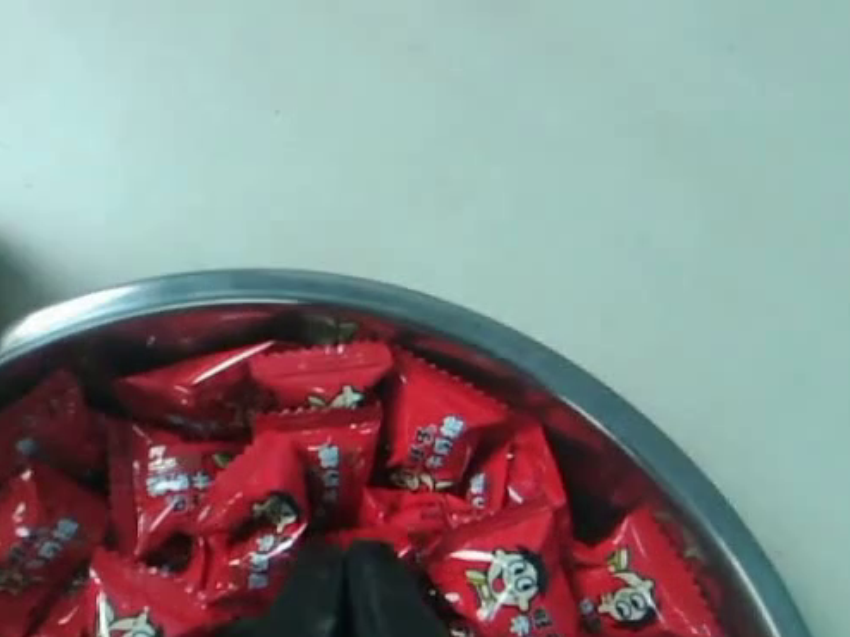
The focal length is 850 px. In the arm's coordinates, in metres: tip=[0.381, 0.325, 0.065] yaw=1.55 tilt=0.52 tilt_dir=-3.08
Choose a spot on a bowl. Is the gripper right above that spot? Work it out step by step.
Bowl: at (140, 326)
Going straight down, the gripper lands at: (356, 565)
Gap right in the picture ≈ -0.047 m
Gap up in the picture ≈ 0.051 m
Picture right, in the arm's axes = (cos(yaw), sin(yaw)) = (cos(1.55), sin(1.55)) = (0.021, 1.000)
Picture up, in the arm's axes = (-sin(yaw), cos(yaw)) = (-1.000, 0.021)
Move = gap right · picture right + gap up · picture up = -0.047 · (0.021, 1.000) + 0.051 · (-1.000, 0.021) = (-0.052, -0.046) m
New position = tip + move = (0.381, 0.325) + (-0.052, -0.046) = (0.329, 0.279) m
Distance to move = √((-0.052)² + (-0.046)²) = 0.069 m
Lined up (within 0.02 m)? 0.069 ≥ 0.02, so no
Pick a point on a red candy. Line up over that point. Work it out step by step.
Red candy: at (640, 598)
Going straight down, the gripper lands at: (356, 565)
Gap right in the picture ≈ 0.061 m
Gap up in the picture ≈ -0.004 m
Picture right, in the arm's axes = (cos(yaw), sin(yaw)) = (cos(1.55), sin(1.55)) = (0.021, 1.000)
Picture up, in the arm's axes = (-sin(yaw), cos(yaw)) = (-1.000, 0.021)
Move = gap right · picture right + gap up · picture up = 0.061 · (0.021, 1.000) + (-0.004) · (-1.000, 0.021) = (0.005, 0.061) m
New position = tip + move = (0.381, 0.325) + (0.005, 0.061) = (0.386, 0.386) m
Distance to move = √(0.005² + 0.061²) = 0.061 m
Lined up to begin with (within 0.02 m)? 0.061 ≥ 0.02, so no
